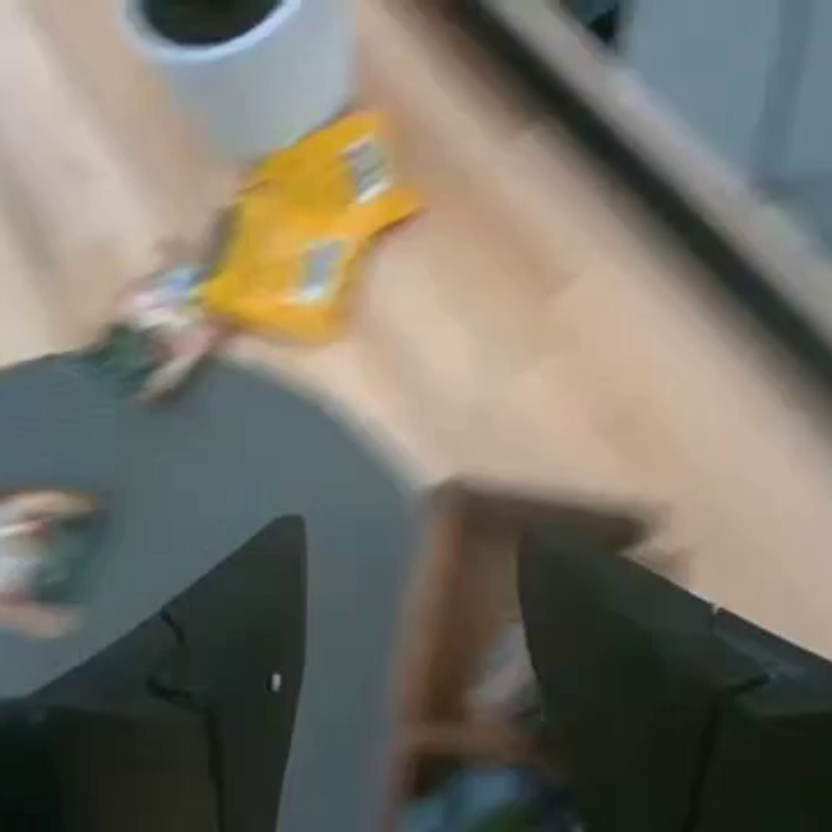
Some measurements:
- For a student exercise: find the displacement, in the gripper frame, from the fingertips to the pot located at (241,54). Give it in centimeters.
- Left 5.8 cm, up 9.0 cm, forward 25.9 cm
